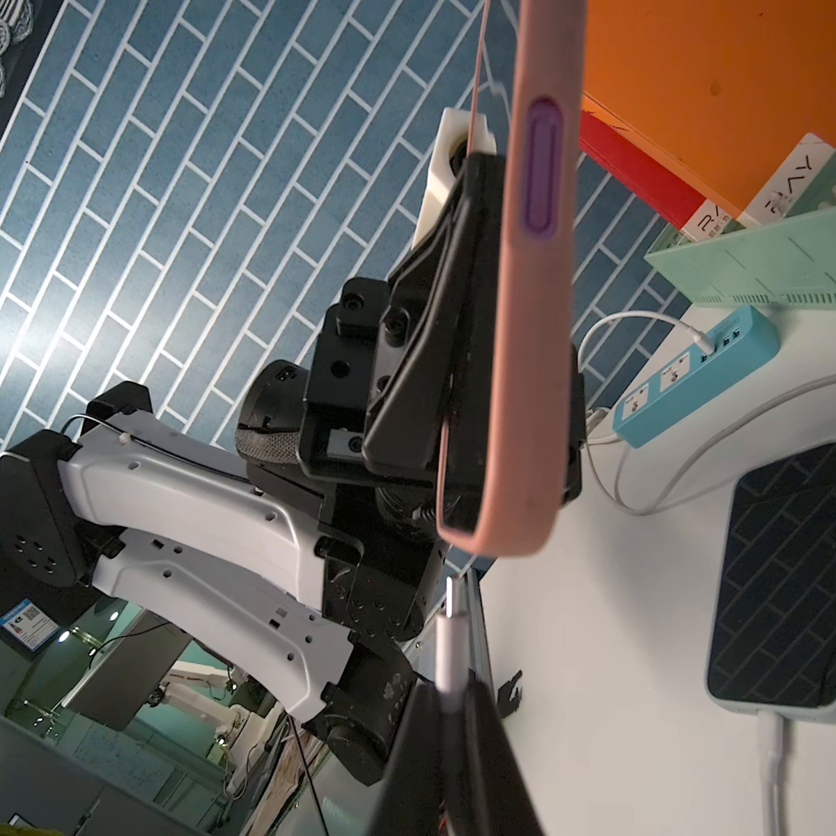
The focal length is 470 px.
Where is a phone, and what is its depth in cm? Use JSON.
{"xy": [788, 637], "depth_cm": 23.0}
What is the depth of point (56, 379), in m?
0.661
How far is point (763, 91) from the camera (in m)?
0.335
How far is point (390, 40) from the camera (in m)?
0.583
